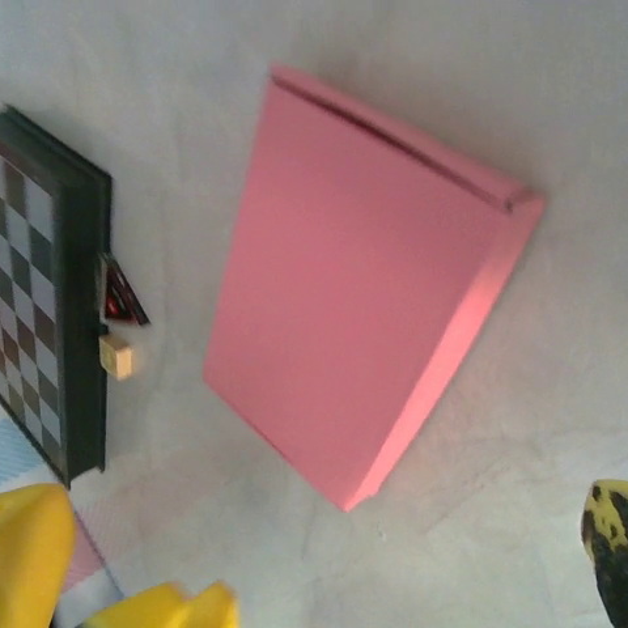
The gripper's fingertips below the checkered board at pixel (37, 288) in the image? yep
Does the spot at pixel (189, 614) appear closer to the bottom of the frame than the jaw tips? yep
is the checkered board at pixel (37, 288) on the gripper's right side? nope
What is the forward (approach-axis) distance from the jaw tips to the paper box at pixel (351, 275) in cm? 15 cm
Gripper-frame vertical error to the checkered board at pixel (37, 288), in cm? 11 cm down
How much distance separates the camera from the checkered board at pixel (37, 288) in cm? 45 cm
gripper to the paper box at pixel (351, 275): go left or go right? right
